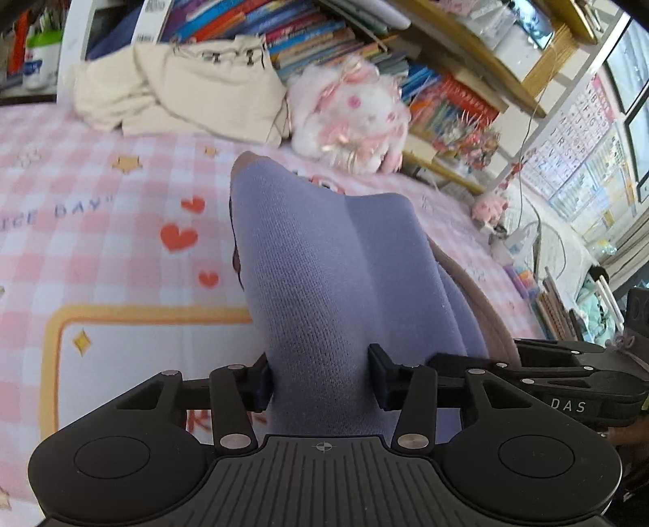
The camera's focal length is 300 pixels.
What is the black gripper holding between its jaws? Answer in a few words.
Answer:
a folded purple cloth
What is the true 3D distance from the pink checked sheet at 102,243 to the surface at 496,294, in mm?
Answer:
545
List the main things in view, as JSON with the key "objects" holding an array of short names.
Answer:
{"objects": ["black gripper", "purple cloth", "pink checked sheet", "cream cloth item", "plush toy", "books", "wooden shelf"]}
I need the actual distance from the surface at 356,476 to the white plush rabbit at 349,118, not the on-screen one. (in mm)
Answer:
434
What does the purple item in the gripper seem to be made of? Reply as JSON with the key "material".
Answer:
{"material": "knit fabric"}
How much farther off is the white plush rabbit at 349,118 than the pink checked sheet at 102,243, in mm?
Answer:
191
